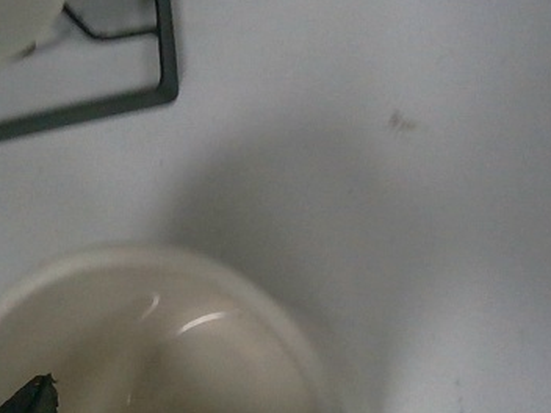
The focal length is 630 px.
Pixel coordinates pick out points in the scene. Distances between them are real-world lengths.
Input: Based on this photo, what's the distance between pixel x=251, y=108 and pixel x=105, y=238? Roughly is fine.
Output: Around 7cm.
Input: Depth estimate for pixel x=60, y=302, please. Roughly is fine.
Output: 14cm or so.
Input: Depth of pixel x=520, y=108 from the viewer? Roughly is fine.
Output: About 20cm.
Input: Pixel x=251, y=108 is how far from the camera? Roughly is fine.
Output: The depth is 22cm.
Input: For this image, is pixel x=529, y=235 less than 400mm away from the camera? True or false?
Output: True.
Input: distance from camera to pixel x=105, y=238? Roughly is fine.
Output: It's roughly 22cm from the lens.
